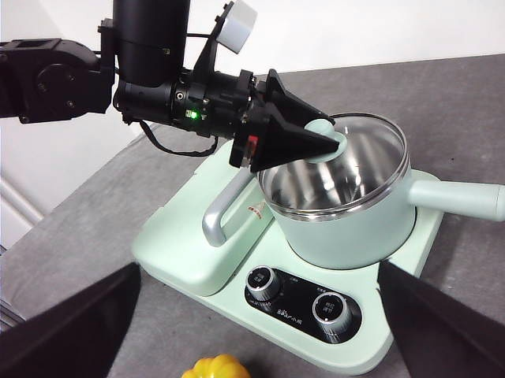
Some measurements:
The pumpkin is the destination. Which way should the lid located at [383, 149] be pushed: left or right?
1) right 2) left

2)

To reach the lid, which vertical direction in the picture must the pumpkin travel?
1) down 2) up

2)

Picture the gripper moving 20 inches forward the way it points: would its fingertips end up past the lid?
1) Yes 2) No

1)

